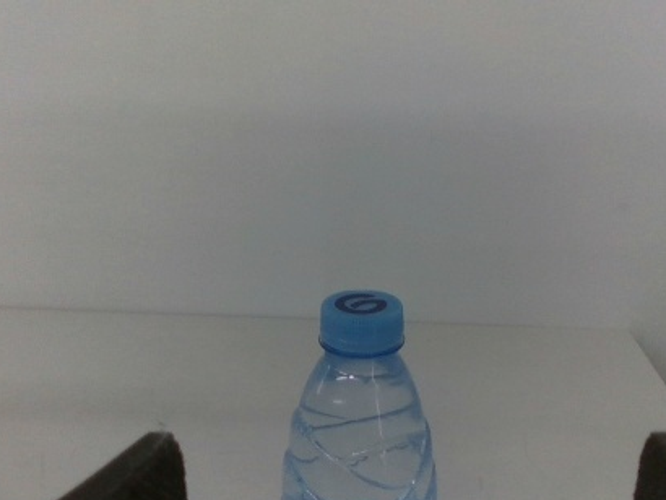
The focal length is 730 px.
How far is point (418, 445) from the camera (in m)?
0.280
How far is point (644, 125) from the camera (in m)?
0.588
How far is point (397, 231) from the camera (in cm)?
63.1
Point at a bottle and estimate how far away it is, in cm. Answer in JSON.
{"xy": [359, 473], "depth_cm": 26.8}
